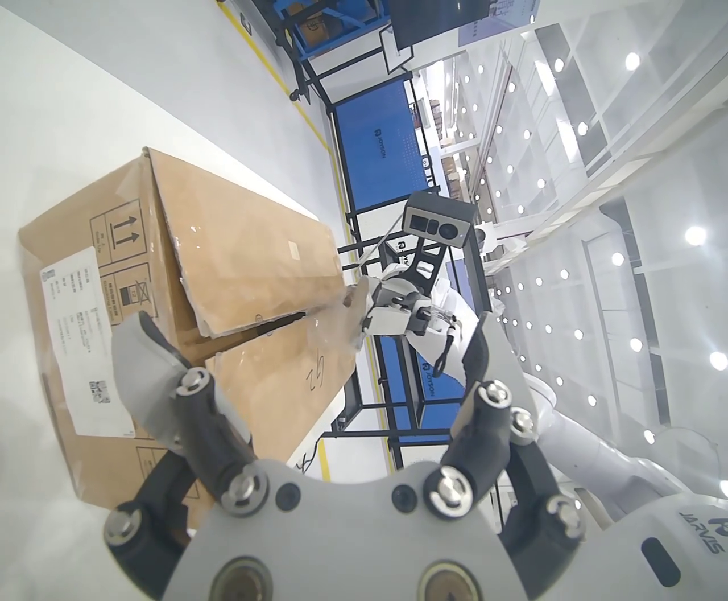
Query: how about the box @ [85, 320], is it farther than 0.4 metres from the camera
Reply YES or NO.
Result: NO
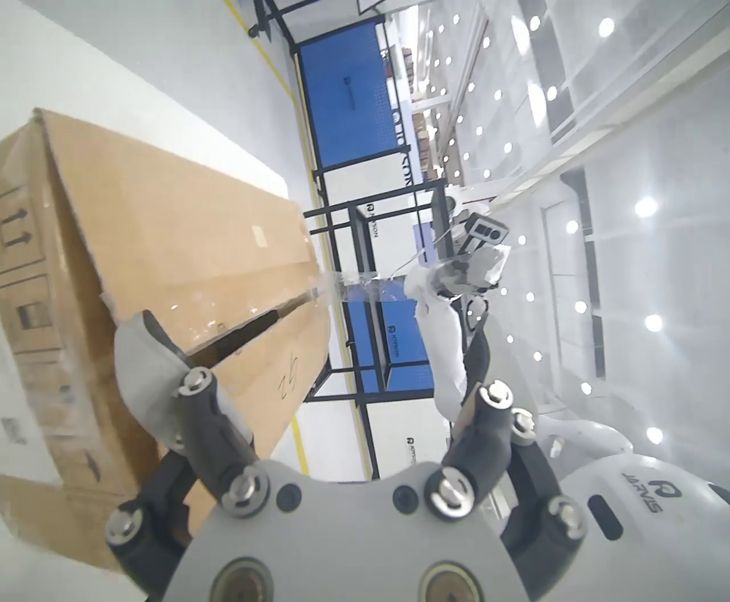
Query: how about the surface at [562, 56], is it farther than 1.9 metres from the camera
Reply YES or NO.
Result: YES
